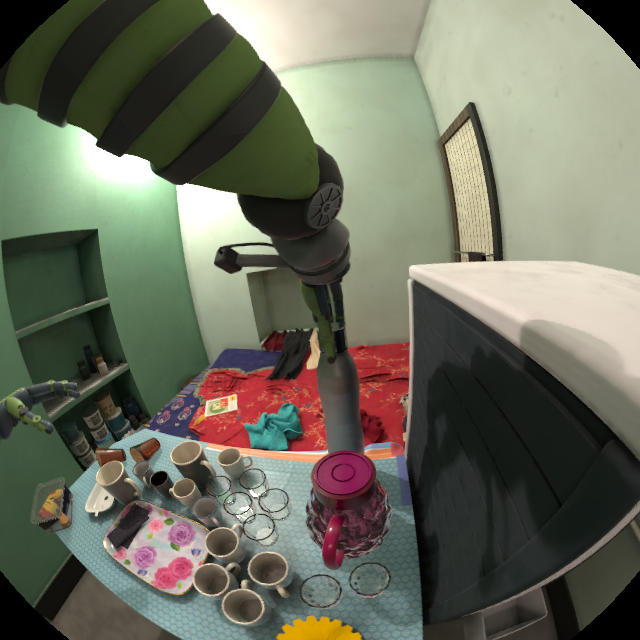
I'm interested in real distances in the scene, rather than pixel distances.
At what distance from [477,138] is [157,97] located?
1286 millimetres

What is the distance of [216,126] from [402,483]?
564mm

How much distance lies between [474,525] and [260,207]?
310 millimetres

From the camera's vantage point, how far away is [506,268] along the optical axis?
0.289 metres

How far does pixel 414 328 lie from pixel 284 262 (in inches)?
11.87

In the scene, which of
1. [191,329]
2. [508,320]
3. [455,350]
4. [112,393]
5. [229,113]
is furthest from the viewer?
[191,329]

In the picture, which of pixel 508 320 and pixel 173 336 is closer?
pixel 508 320

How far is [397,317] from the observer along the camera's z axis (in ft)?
5.110

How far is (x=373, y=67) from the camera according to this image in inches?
40.71

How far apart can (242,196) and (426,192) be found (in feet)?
5.043

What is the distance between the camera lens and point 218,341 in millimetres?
1804

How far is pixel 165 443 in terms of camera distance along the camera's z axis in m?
0.569

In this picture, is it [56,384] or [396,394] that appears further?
[396,394]

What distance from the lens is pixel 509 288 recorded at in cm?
17.1

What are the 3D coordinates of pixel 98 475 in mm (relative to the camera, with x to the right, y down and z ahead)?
(-506, 355, 310)

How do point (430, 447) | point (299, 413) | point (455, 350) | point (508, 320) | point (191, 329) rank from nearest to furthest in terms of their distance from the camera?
point (508, 320) < point (455, 350) < point (430, 447) < point (299, 413) < point (191, 329)

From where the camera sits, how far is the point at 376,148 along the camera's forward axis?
1.252 metres

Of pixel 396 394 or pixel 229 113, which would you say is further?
pixel 396 394

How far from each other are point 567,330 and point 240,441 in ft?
3.351

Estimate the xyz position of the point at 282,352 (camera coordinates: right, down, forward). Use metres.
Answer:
(-0.255, 0.221, 1.644)

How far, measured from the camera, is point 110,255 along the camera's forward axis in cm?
95.9

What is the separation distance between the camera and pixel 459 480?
191 mm

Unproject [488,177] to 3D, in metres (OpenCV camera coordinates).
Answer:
(0.745, -0.630, 0.773)
